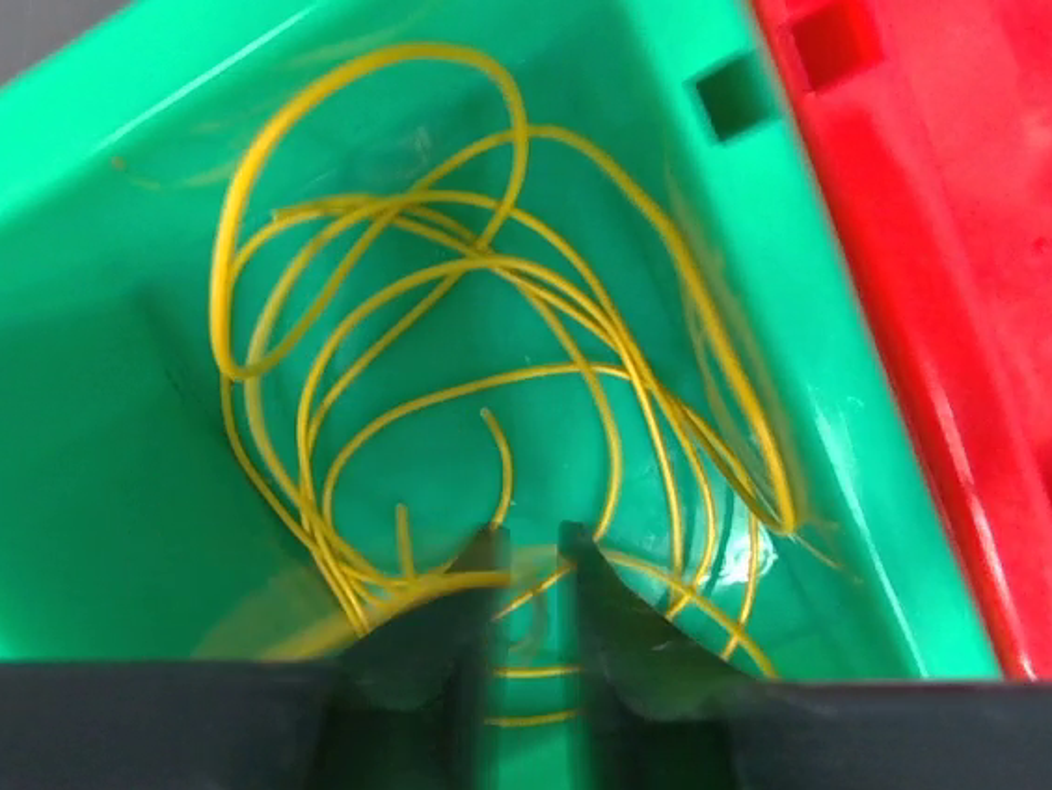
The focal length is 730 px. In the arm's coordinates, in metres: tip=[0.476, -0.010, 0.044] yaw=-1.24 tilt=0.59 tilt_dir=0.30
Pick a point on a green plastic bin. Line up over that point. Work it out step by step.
Green plastic bin: at (97, 530)
Spot straight below the gripper: (531, 509)
Offset right in the picture ≈ -0.068 m
Offset up in the picture ≈ 0.017 m, ignoring height (the point only appears below the landing spot because of the viewpoint)
Picture right, in the arm's axes = (cos(yaw), sin(yaw)) = (cos(-1.24), sin(-1.24)) = (0.325, -0.946)
Picture up, in the arm's axes = (-sin(yaw), cos(yaw)) = (0.946, 0.325)
Move = offset right × picture right + offset up × picture up = -0.068 × (0.325, -0.946) + 0.017 × (0.946, 0.325) = (-0.006, 0.070) m
New position = tip + move = (0.476, -0.010) + (-0.006, 0.070) = (0.470, 0.060) m
Distance to move = √((-0.006)² + 0.070²) = 0.070 m
Lined up before moving (within 0.02 m)? 0.070 ≥ 0.02, so no
